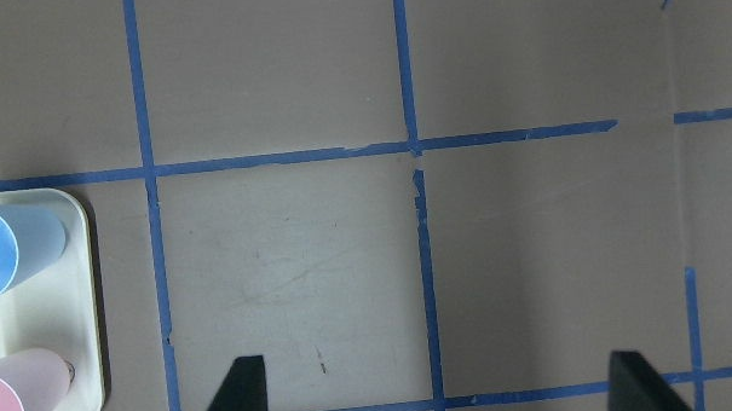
1. How far in front of the end effector tip, along its axis, is the cup seen at <30, 229>?
28.9 centimetres.
2. does the gripper need to shift right to line up with the cup seen at <30, 229>
(Y/N)
N.
